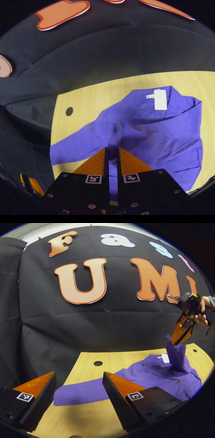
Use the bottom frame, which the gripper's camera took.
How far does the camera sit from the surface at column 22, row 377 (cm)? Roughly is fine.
I'd say 40 centimeters.
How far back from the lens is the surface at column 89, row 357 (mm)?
Depth: 691 millimeters.
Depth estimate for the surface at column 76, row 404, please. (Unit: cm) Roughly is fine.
Maybe 26 centimeters.
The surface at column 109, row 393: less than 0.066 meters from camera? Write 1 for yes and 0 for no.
0
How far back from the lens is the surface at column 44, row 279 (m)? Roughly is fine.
0.46 meters or so.
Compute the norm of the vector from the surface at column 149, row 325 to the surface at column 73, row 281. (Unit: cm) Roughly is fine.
approx 60 centimeters
